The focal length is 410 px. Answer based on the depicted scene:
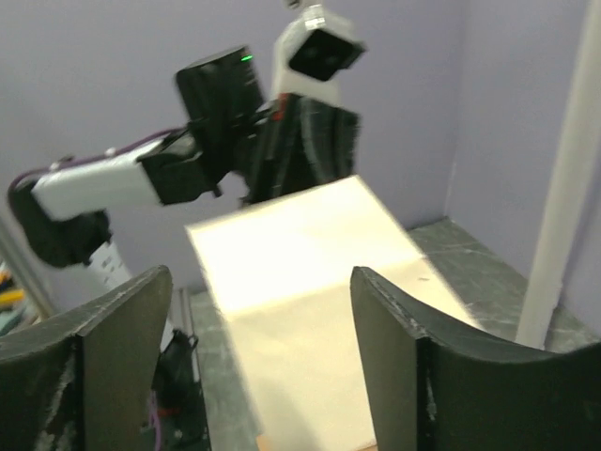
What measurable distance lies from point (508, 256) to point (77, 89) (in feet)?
3.15

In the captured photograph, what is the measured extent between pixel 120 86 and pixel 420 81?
630 millimetres

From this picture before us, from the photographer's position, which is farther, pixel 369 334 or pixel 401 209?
pixel 401 209

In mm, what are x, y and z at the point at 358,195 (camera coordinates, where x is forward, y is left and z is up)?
(268, -37, 19)

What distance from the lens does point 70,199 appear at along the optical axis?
46.7 cm

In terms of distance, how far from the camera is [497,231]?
0.96 metres

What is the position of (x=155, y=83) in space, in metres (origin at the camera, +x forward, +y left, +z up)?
(0.758, 0.277, 0.271)

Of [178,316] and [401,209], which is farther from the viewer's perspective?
[401,209]

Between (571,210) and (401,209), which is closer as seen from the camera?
(571,210)

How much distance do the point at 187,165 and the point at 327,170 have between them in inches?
6.47

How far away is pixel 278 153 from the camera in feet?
0.97

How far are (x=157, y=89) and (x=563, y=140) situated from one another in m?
0.68

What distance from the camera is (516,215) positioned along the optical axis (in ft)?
2.90

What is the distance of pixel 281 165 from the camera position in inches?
11.83

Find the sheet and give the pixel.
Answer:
[313,272]

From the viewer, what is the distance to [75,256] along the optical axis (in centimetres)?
51.5

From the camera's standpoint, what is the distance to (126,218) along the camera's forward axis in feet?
2.76

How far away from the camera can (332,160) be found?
0.29 m
